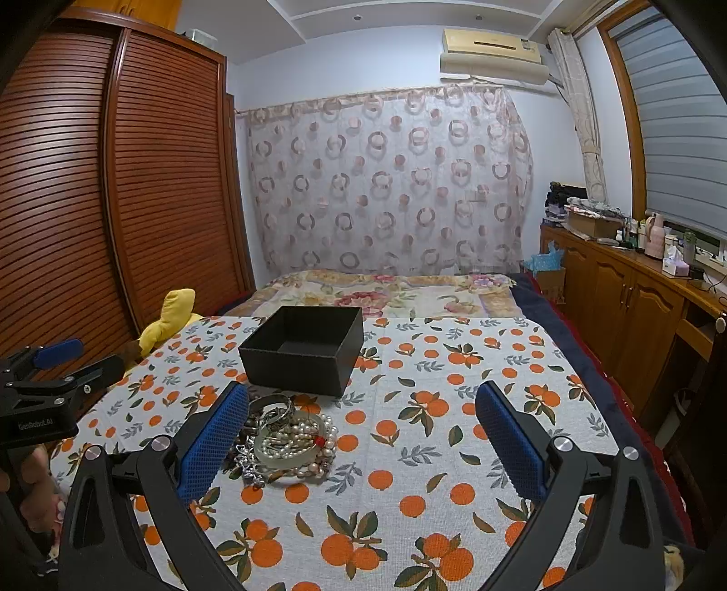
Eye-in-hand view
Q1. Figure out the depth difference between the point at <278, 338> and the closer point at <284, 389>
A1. 0.3 feet.

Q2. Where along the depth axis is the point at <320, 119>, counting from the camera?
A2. 6.1 feet.

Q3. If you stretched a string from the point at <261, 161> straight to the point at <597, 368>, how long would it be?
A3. 8.4 feet.

